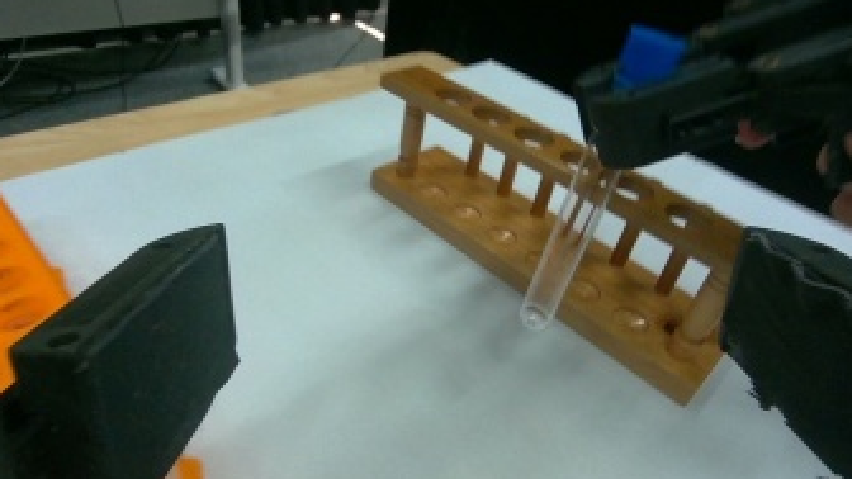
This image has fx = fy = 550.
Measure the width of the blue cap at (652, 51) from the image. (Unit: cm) 1.6 centimeters
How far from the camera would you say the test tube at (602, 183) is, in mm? 194 millimeters
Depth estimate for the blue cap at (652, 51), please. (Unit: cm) 15.9 centimeters
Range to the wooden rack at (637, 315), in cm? 30.4 centimeters
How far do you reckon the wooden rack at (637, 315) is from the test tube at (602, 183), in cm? 13.8 centimeters
